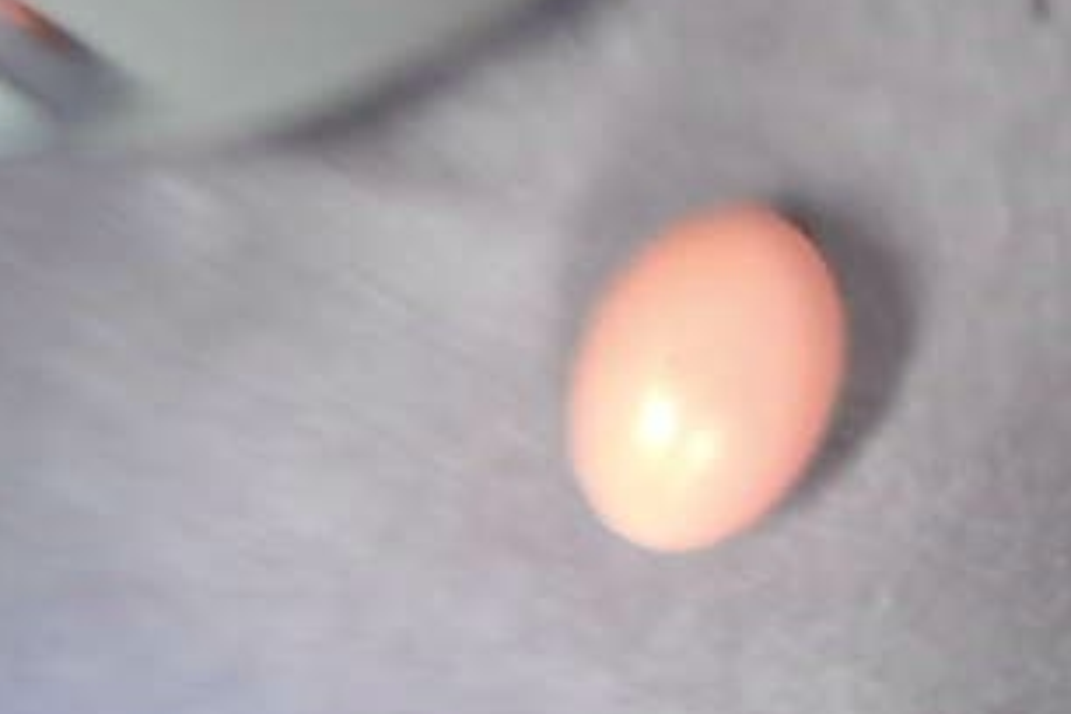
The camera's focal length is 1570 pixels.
what depth is the egg at
Roughly is fine. Answer: 255 millimetres.
Is the egg small enough across to fit a 59 millimetres opening? (yes/no) Answer: Yes.
